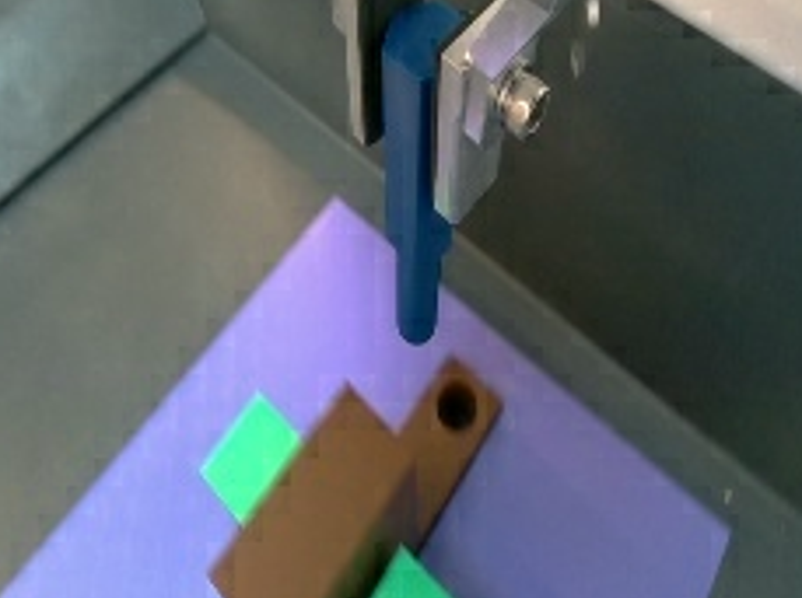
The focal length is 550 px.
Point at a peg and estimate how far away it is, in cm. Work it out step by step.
Pixel: (411, 183)
Endpoints: (407, 340), (423, 5)
Apparent span = √((423 − 407)² + (340 − 5)²) = 335 px
Physical span ≈ 9.7 cm
Distance from the camera = focal length × physical span ÷ apparent span = 550 × 9.7 ÷ 335 = 15.9 cm
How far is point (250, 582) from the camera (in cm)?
15.5
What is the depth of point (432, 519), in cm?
23.1
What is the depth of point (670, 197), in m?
0.27
